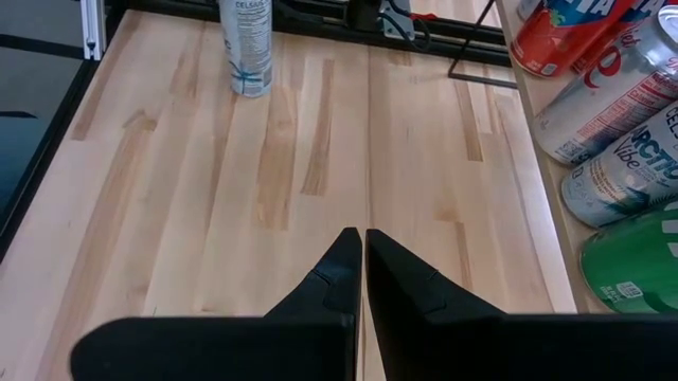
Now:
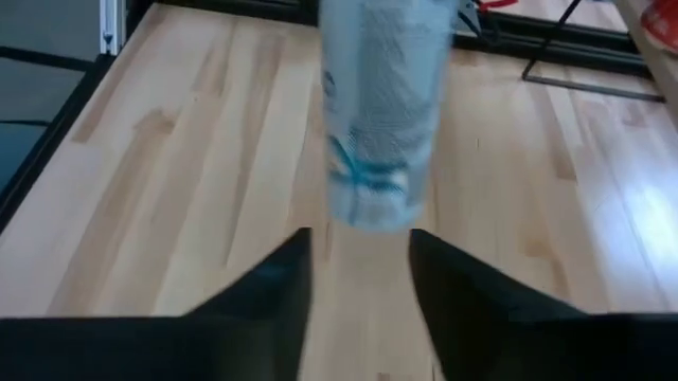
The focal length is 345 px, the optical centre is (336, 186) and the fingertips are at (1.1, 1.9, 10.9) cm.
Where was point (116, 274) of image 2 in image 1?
[120, 245]
